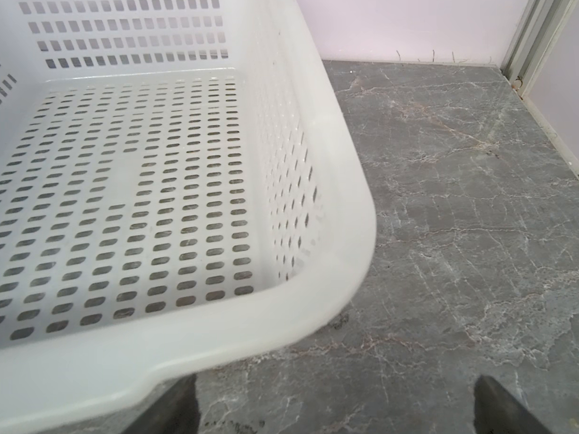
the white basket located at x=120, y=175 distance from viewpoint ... 23.6 centimetres.
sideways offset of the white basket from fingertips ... Left: 15.7 centimetres.
